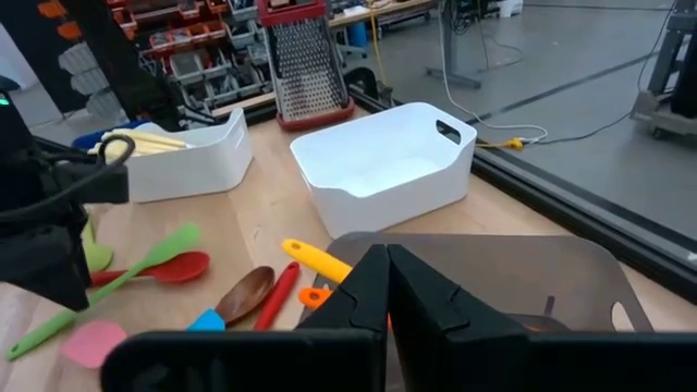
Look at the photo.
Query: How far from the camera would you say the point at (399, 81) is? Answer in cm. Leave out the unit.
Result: 340.4
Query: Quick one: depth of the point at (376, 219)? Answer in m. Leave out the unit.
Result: 0.389
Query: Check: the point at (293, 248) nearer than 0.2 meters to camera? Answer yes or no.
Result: no
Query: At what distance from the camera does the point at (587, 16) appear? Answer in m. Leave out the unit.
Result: 3.993
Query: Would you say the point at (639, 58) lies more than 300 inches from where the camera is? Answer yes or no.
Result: no
